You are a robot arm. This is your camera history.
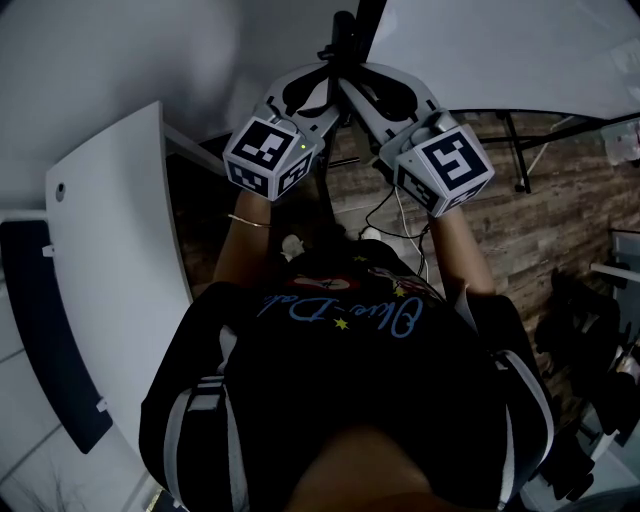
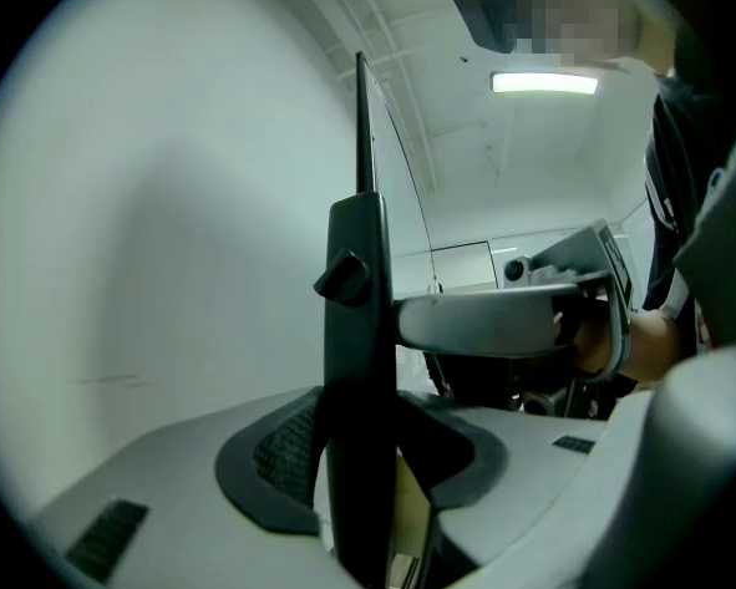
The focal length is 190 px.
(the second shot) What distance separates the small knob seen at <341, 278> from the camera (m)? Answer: 0.098 m
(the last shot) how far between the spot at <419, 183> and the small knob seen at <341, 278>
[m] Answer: 3.020 m
